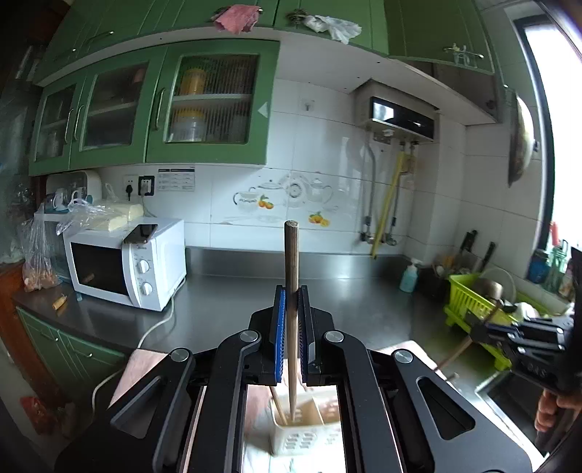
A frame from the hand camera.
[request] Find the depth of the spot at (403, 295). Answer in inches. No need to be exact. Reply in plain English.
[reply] About 37 inches.
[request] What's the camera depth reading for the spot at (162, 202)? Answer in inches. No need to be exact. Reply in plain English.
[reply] It's roughly 34 inches from the lens.
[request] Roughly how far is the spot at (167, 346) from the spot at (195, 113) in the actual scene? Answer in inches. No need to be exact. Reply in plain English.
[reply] approx 28 inches
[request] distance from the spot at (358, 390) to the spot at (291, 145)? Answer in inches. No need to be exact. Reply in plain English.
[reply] I get 37 inches.
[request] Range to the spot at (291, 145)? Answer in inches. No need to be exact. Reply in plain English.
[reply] It's about 35 inches away.
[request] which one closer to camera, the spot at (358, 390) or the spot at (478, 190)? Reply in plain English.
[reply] The spot at (358, 390) is in front.
